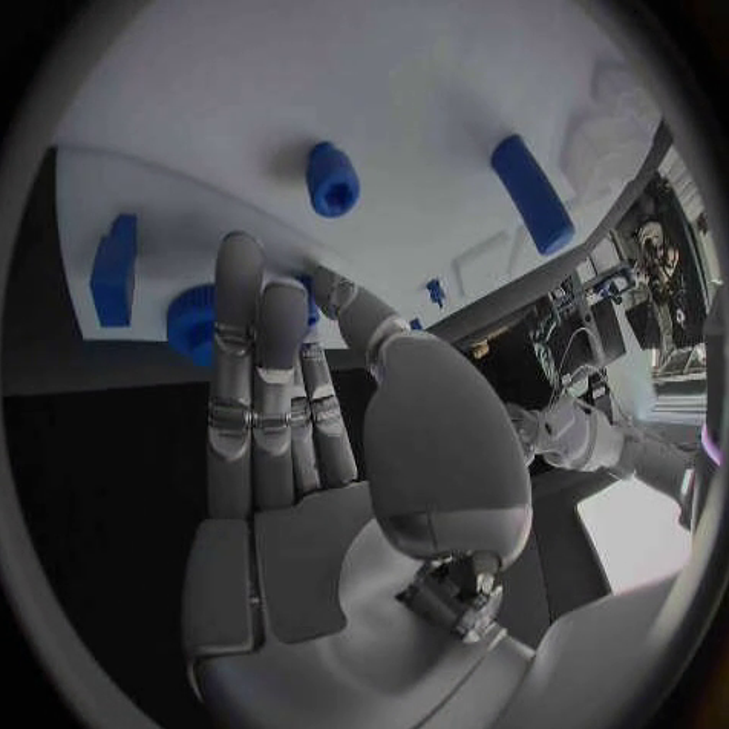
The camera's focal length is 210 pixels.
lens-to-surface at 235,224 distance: 6.7 centimetres
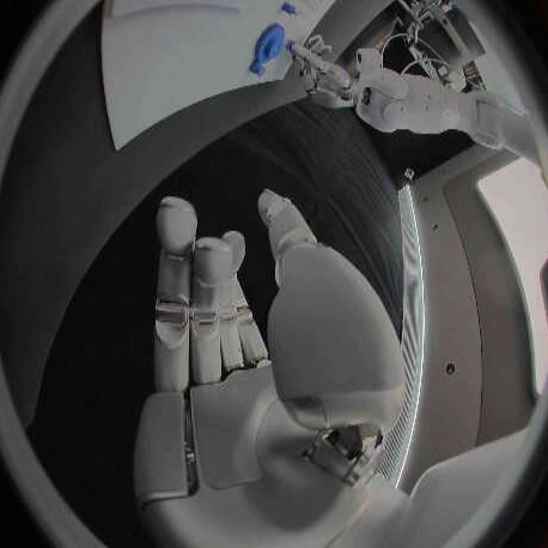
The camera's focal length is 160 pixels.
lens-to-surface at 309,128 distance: 115.9 centimetres
